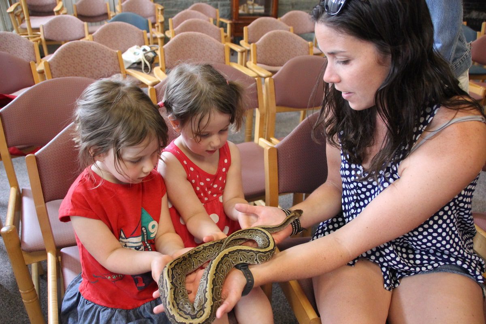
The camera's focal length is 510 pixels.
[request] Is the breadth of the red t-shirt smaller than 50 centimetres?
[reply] Yes
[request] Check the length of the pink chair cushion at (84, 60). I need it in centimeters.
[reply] About 37 centimetres
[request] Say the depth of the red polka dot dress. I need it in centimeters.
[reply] About 157 centimetres
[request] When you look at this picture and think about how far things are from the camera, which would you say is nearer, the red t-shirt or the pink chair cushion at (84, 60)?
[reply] The red t-shirt
